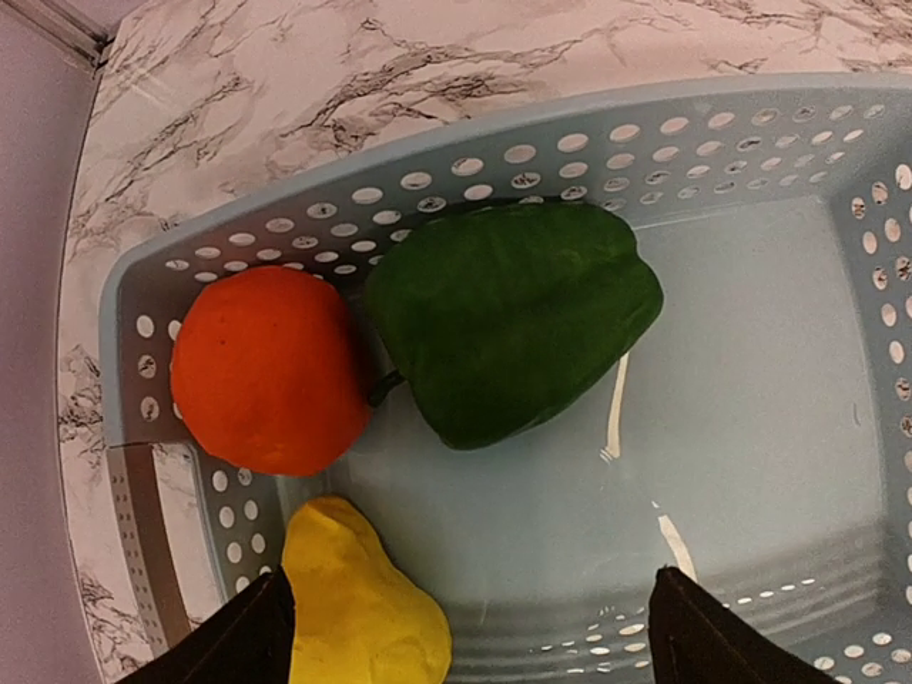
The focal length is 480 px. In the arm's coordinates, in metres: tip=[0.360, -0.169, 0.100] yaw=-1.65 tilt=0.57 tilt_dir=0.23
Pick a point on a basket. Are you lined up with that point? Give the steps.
Basket: at (470, 171)
Going straight down, the gripper lands at: (513, 512)
Offset right in the picture ≈ -0.003 m
Offset up in the picture ≈ 0.107 m
Picture right, in the arm's axes = (cos(yaw), sin(yaw)) = (cos(-1.65), sin(-1.65)) = (-0.079, -0.997)
Picture up, in the arm's axes = (-sin(yaw), cos(yaw)) = (0.997, -0.079)
Move = offset right × picture right + offset up × picture up = -0.003 × (-0.079, -0.997) + 0.107 × (0.997, -0.079) = (0.107, -0.005) m
Target = tip + move = (0.360, -0.169) + (0.107, -0.005) = (0.467, -0.174) m
Length of the move = √(0.107² + (-0.005)²) = 0.107 m
Lined up (within 0.02 m)? 0.107 ≥ 0.02, so no
